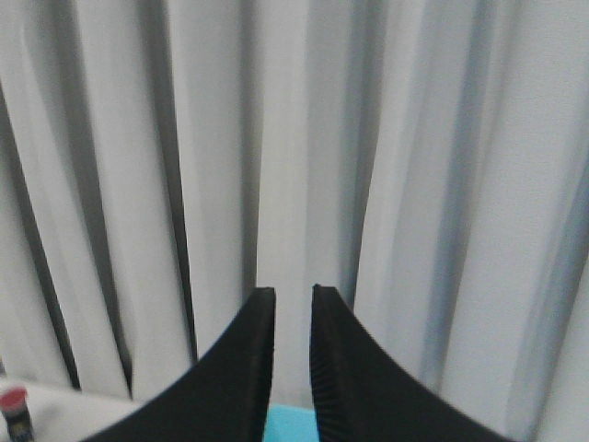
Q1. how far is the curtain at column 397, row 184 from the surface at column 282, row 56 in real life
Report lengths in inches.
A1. They're about 6.8 in apart.

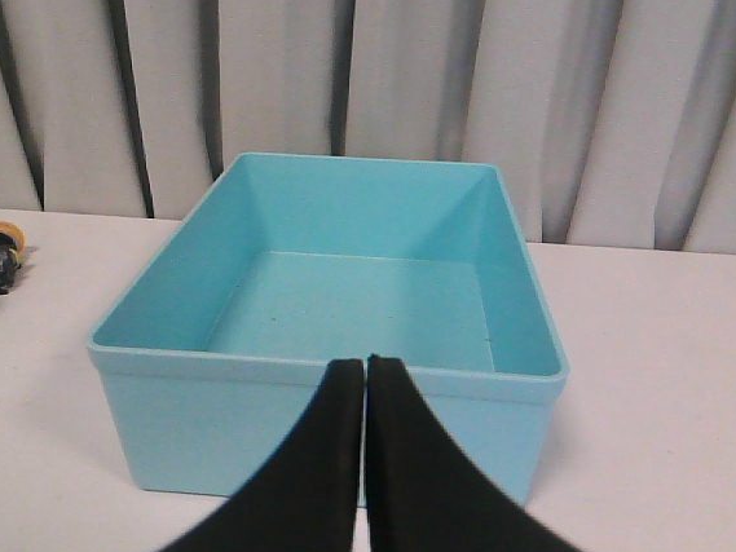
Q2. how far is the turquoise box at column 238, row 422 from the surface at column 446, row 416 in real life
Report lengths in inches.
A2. They're about 4.2 in apart.

